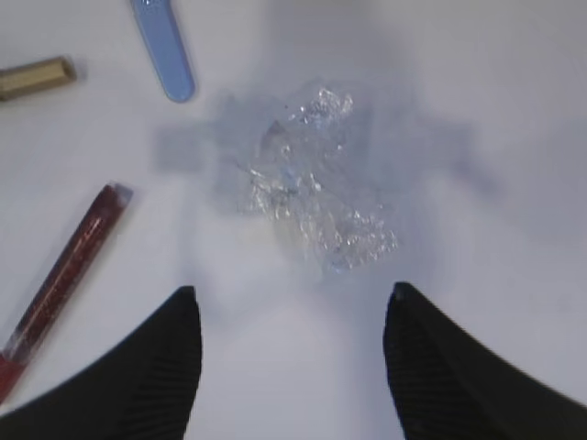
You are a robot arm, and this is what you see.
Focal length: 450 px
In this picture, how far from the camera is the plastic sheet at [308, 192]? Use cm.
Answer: Approx. 23.4 centimetres
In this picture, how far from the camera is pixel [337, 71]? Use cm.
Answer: Approx. 23.0 centimetres
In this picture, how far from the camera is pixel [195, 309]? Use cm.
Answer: Approx. 11.0 centimetres
